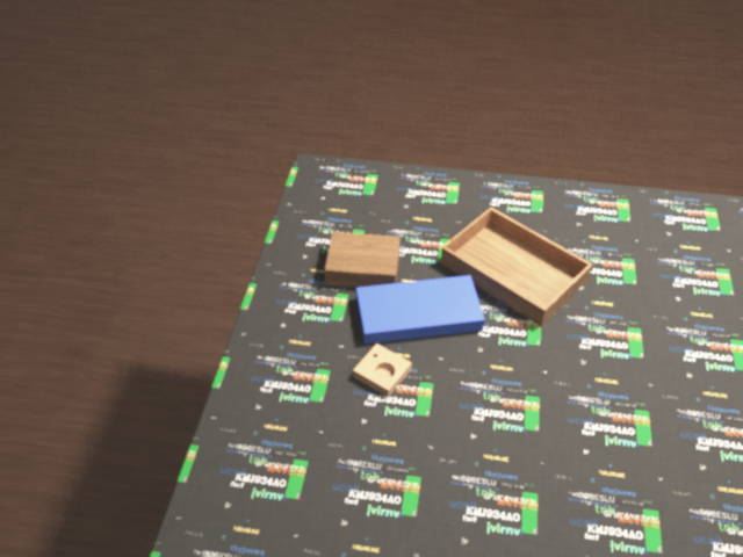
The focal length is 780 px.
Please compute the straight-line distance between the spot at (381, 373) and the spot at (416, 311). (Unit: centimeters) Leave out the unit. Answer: 11.6
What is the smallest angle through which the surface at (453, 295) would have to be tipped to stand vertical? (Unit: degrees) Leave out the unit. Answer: 90
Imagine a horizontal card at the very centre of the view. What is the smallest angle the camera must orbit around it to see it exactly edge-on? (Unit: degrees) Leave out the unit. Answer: 47
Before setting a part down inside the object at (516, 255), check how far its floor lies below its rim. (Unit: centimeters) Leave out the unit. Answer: 3.3
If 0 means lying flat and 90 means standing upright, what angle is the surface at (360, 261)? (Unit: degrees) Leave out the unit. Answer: 0
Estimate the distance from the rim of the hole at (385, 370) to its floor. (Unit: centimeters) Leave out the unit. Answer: 1.1
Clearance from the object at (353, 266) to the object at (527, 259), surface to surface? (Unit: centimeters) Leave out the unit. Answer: 6.9
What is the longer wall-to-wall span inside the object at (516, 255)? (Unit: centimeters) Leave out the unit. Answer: 19.2
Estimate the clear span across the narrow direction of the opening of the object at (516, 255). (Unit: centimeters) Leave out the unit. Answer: 12.3
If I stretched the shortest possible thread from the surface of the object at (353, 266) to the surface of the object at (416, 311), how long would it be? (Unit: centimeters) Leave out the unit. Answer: 0.8
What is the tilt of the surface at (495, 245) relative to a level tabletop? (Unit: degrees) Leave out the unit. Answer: 0
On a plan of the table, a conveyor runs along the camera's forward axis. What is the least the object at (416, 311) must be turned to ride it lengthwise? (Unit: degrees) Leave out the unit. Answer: 82
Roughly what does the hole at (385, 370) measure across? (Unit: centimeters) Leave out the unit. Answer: 3.0
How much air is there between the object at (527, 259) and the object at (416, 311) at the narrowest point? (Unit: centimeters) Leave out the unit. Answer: 0.8
